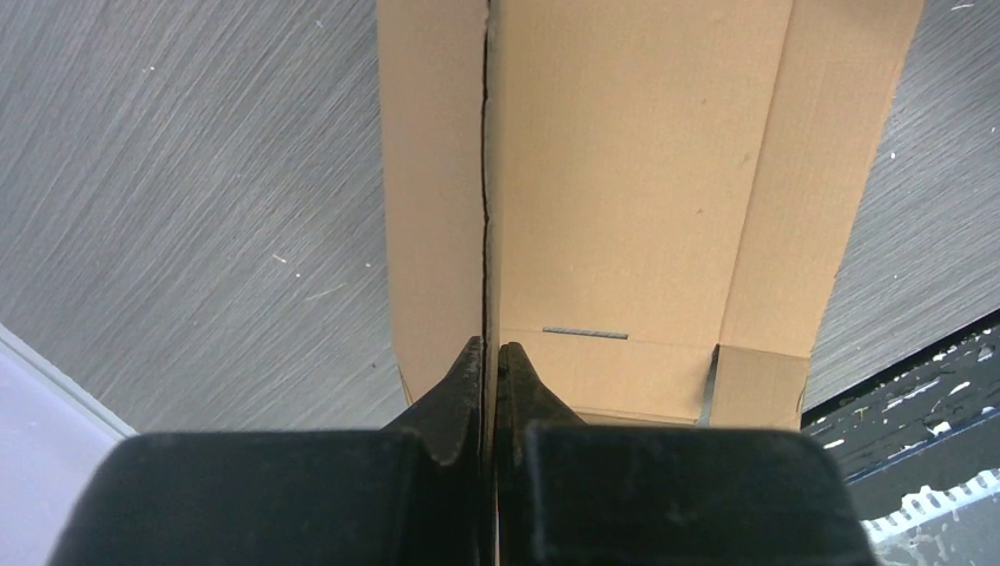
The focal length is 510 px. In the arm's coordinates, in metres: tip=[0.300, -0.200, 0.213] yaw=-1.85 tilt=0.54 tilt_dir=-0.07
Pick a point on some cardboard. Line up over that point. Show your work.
Cardboard: at (630, 142)
Going straight down, the gripper lands at: (533, 208)
Offset right in the image ≈ 0.060 m
Offset up in the image ≈ 0.045 m
Image right, in the arm's axes = (cos(yaw), sin(yaw)) = (cos(-1.85), sin(-1.85)) = (-0.276, -0.961)
Image up, in the arm's axes = (-sin(yaw), cos(yaw)) = (0.961, -0.276)
Move = offset right · image right + offset up · image up = 0.060 · (-0.276, -0.961) + 0.045 · (0.961, -0.276) = (0.027, -0.070) m
Target = tip + move = (0.300, -0.200) + (0.027, -0.070) = (0.327, -0.270) m
Length of the move = √(0.027² + (-0.070)²) = 0.075 m
Lined up before moving (within 0.02 m)? 0.075 ≥ 0.02, so no
